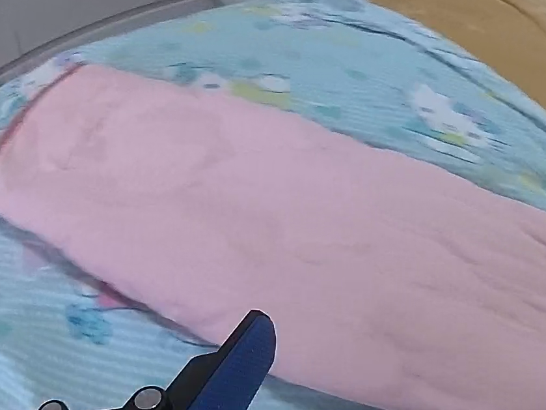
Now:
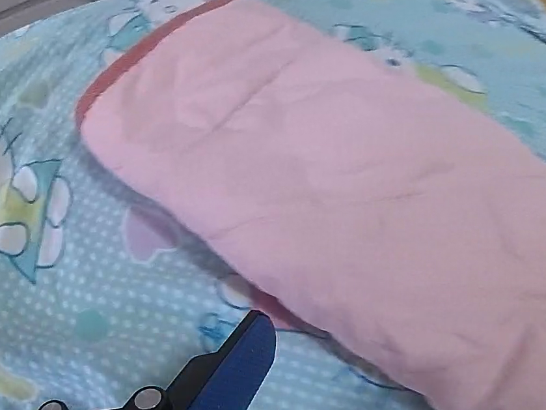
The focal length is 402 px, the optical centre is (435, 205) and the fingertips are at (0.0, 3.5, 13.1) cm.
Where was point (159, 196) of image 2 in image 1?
[38, 229]
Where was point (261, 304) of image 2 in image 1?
[106, 294]
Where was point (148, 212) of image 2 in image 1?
[32, 243]
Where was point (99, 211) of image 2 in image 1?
[2, 250]
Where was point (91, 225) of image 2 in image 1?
out of view
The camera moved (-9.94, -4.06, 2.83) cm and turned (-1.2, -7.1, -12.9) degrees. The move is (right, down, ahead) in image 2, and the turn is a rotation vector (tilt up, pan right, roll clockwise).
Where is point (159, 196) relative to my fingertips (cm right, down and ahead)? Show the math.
In image 1: (38, 229)
Lens distortion: too large to triangulate
Depth ≈ 15.7 cm
Right of the camera ≈ -13.0 cm
Down from the camera ≈ -0.4 cm
Offset = (right, down, depth) − fingertips = (-13.0, -0.4, 15.7) − (0.0, 3.5, 13.1) = (-13.0, -3.9, 2.6) cm
Between the fingers? no
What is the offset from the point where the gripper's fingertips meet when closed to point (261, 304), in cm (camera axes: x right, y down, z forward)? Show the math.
In image 1: (106, 294)
Lens distortion: large, but it has little effect on this depth
Corrected for the turn = (106, 294) rotated by (1.2, 7.1, 12.9) degrees = (173, 214)
Parallax in y = 214 − 304 = -90 px
Pixels from centre = 214 − 205 = 9 px
Depth = (focal length × move down − pixels from centre × move ahead) / parallax = (402 × (-4.06) − 9 × 2.83) / (-90) = (-1632.12 − 25.47) / (-90) = -1657.59 / (-90) = 18.4 cm
Right of the camera ≈ -8.7 cm
Down from the camera ≈ 5.0 cm
Offset = (right, down, depth) − fingertips = (-8.7, 5.0, 18.4) − (0.0, 3.5, 13.1) = (-8.7, 1.5, 5.3) cm
Between the fingers? no
